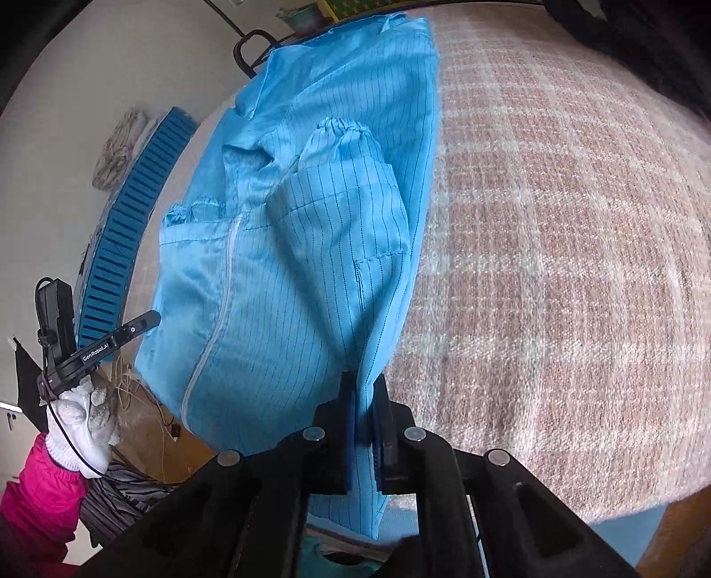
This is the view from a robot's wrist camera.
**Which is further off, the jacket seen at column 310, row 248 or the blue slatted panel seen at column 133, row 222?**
The blue slatted panel

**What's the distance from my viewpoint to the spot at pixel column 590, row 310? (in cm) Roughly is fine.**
9 cm

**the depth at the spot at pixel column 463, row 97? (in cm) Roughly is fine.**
14 cm

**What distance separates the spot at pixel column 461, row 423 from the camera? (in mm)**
102 mm

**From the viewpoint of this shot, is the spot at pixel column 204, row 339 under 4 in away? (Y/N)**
N

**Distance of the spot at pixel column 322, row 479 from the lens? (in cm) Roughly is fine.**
6 cm

